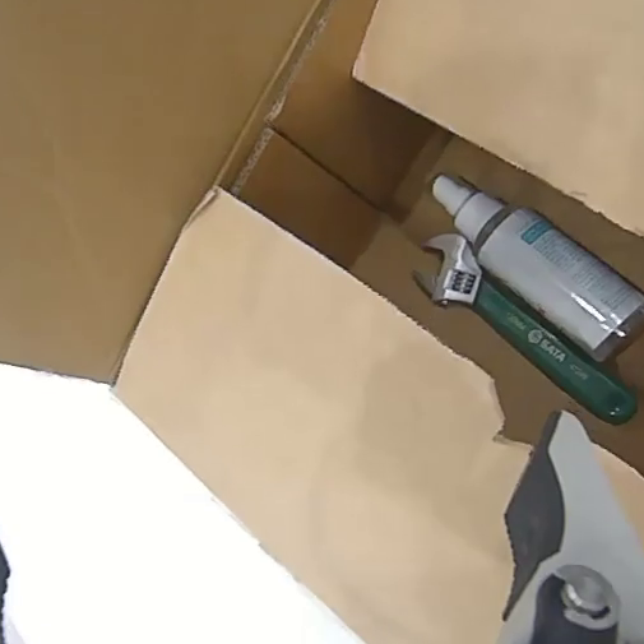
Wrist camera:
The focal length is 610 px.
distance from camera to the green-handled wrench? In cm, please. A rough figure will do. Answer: 38
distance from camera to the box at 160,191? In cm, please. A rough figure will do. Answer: 28
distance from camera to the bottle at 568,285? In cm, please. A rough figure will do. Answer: 32
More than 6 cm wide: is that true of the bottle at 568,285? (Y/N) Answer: N
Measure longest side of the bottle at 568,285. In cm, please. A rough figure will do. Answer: 15
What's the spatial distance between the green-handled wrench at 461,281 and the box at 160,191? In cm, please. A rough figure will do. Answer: 20
